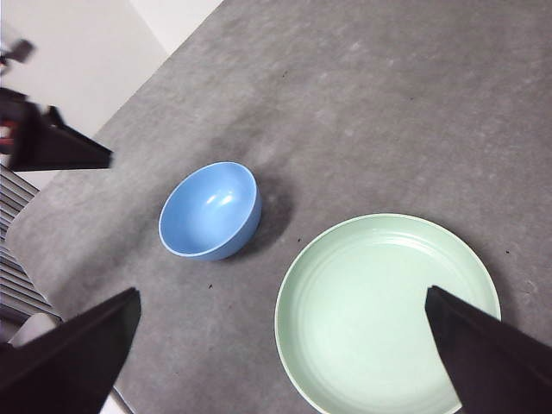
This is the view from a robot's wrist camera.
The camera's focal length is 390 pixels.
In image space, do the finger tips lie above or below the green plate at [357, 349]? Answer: Above.
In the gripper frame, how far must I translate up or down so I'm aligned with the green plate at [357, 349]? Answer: Down: 18.4 cm.
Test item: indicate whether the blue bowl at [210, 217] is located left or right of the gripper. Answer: Left.
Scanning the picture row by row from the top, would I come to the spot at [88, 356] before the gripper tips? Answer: No.
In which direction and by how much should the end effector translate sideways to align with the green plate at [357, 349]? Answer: Right: 6.9 cm.
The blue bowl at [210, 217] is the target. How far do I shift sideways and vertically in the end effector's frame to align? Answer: Left: 9.8 cm, then down: 13.1 cm.
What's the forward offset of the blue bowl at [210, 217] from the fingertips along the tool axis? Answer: 37.6 cm.
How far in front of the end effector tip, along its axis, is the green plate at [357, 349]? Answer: 18.6 cm.
